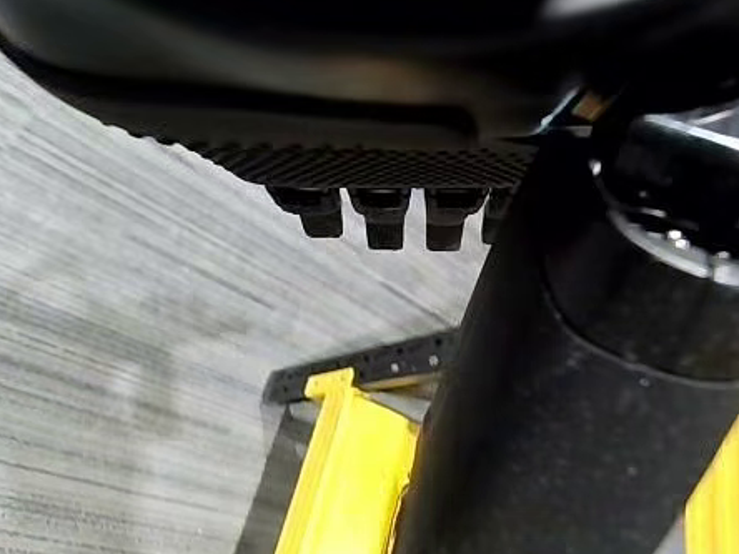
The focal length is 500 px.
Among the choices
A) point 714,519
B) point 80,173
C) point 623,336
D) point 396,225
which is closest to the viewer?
point 623,336

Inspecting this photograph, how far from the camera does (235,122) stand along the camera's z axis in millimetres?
66

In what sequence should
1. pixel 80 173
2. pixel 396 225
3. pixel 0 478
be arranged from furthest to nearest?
pixel 80 173
pixel 0 478
pixel 396 225

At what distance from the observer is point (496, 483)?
0.242 feet

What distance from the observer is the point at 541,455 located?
69 millimetres

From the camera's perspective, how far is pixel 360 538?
52.3 cm

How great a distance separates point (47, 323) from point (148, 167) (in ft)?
0.736

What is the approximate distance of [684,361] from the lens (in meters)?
0.058

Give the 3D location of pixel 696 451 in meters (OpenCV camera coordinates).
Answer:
(0.046, 0.024, 0.066)

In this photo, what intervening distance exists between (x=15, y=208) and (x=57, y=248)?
5.8cm

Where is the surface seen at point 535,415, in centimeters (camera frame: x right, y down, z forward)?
(2.3, 1.9, 6.7)

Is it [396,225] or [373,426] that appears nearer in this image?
[396,225]

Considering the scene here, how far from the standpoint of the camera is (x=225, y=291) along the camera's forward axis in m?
0.711

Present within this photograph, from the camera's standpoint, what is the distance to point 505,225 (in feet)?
0.232

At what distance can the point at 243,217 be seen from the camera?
0.750 meters

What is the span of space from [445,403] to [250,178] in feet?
0.175

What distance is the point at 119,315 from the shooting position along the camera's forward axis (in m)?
0.639

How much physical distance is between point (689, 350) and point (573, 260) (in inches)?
0.70

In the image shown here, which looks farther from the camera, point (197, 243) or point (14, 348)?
point (197, 243)

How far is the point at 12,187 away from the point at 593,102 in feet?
2.309

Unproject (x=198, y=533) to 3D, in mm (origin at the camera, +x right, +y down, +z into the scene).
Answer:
(-199, 303, 629)

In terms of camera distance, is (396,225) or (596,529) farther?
(396,225)

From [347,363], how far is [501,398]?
0.524m
